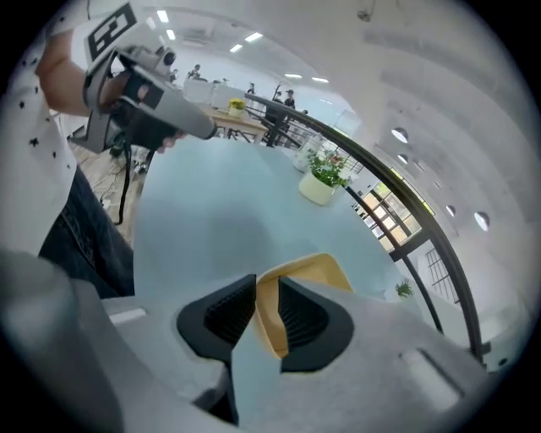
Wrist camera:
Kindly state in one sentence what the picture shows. The picture shows a fisheye view of a gripper at a pale blue table holding a yellow container and a potted plant, with a person holding a handheld device on the left.
depth of the yellow container seen at (x=315, y=270) 0.21 m
Report the point-to-point distance between the yellow container seen at (x=315, y=270) and the spot at (x=349, y=205). 0.53 m
the spot at (x=220, y=110) further from lens than the spot at (x=260, y=95) no
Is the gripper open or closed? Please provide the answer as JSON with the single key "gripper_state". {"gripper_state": "open"}
Which one is more in the foreground, the spot at (x=249, y=132) or the spot at (x=375, y=133)? the spot at (x=249, y=132)
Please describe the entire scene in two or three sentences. A fisheye view shows a pale blue table with a yellow container near the black gripper fingers and a potted plant with red flowers farther back. On the left, a person in a white shirt with dark markings holds a grey and black handheld device bearing a black-and-white square marker. The background is a bright, white-walled interior with a dark railing, ceiling lights and several people in the distance.
